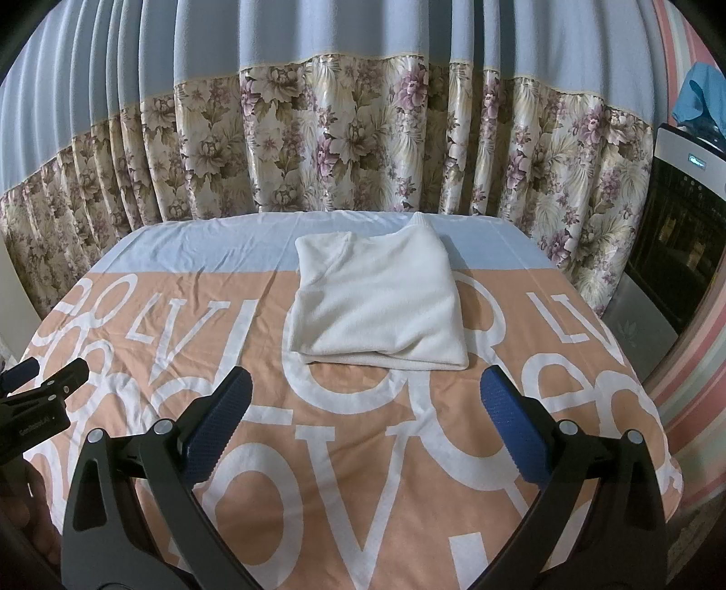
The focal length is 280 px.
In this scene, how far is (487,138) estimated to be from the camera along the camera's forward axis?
626 millimetres

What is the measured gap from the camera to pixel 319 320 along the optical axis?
10.89 inches

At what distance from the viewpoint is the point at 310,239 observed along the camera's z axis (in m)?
0.403

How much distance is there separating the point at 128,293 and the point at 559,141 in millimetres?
1125

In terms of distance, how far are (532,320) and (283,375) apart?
327mm

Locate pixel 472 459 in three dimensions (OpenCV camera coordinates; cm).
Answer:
(9.4, 14.8, 19.7)

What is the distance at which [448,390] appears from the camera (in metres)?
0.259

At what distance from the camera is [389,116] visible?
2.168 feet

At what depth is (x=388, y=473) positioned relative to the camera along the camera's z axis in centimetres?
19.3

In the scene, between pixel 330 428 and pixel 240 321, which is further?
pixel 240 321

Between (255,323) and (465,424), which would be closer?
(465,424)

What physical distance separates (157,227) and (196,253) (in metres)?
0.249

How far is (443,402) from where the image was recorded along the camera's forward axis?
9.78 inches

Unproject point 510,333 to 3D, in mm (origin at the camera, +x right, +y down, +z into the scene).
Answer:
(188, 56, 319)

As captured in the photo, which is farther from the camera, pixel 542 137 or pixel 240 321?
pixel 542 137

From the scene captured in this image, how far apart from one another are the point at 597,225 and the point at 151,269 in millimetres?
1157

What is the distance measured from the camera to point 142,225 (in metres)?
0.780
